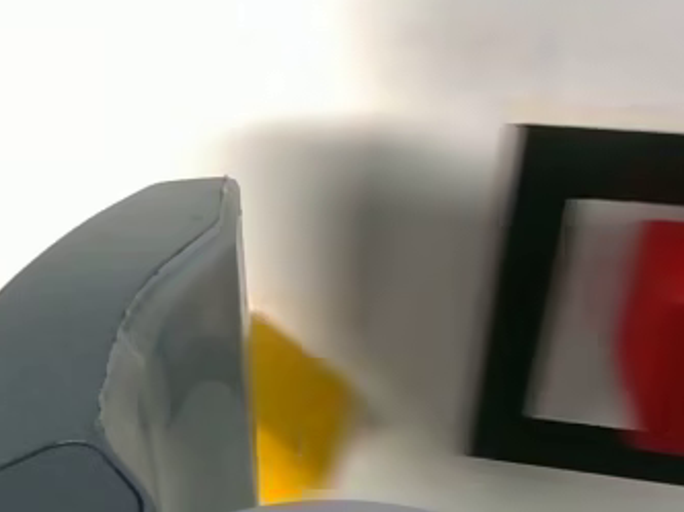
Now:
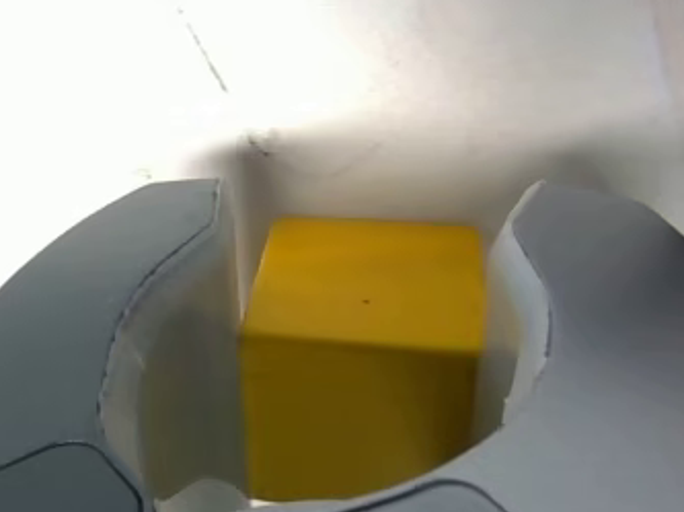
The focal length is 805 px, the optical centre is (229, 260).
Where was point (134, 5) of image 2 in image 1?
[162, 154]
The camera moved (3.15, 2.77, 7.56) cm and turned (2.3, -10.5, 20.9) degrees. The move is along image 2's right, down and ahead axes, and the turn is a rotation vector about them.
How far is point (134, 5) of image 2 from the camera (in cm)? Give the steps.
Same point in image 1: (162, 154)
Lens distortion: small
With the camera's turn undone = (162, 154) rotated by (-2.3, 10.5, -20.9) degrees = (279, 190)
Disparity in y = 190 - 5 = 185 px
Pixels from centre = 190 - 260 = -70 px
Depth = (focal length × move down - pixels from centre × move ahead) / disparity = (805 × 2.77 - (-70) × 7.56) / 185 = (2229.85 - (-529.2)) / 185 = 2759.05 / 185 = 14.9 cm
